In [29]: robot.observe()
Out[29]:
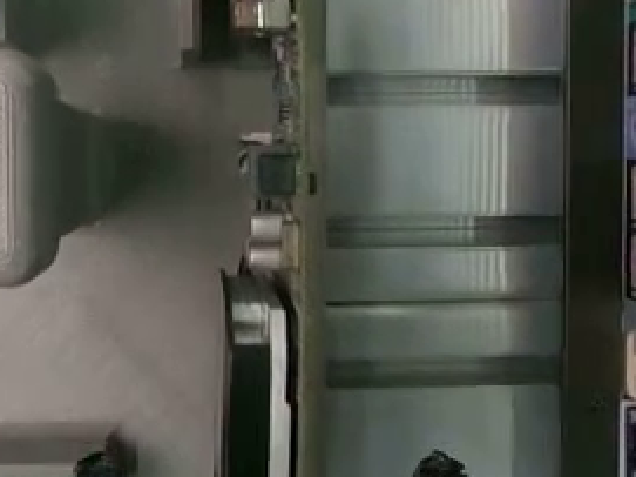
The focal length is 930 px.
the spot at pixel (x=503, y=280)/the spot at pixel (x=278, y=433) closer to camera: the spot at pixel (x=278, y=433)
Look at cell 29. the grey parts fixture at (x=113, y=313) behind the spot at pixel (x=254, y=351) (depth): 7 cm
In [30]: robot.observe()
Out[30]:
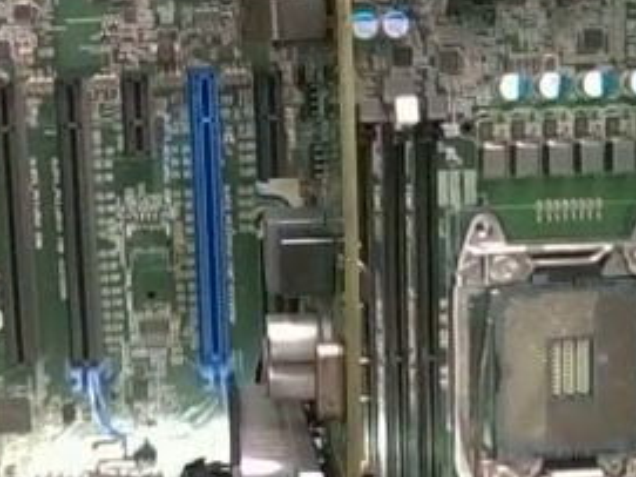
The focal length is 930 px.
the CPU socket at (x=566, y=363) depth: 31 cm
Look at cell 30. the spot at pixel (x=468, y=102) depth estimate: 30 cm
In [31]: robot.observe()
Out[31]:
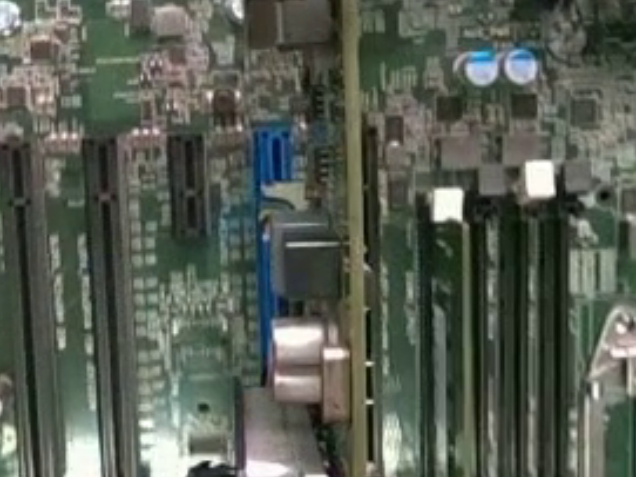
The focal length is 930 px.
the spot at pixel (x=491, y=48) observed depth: 23 cm
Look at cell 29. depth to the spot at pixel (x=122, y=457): 25 cm
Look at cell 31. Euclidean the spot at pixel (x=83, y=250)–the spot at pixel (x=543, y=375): 12 cm
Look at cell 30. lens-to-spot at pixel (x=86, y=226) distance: 29 cm
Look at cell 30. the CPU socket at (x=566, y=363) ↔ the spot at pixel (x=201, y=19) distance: 16 cm
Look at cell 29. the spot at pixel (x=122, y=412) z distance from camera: 25 cm
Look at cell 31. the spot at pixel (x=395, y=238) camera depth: 23 cm
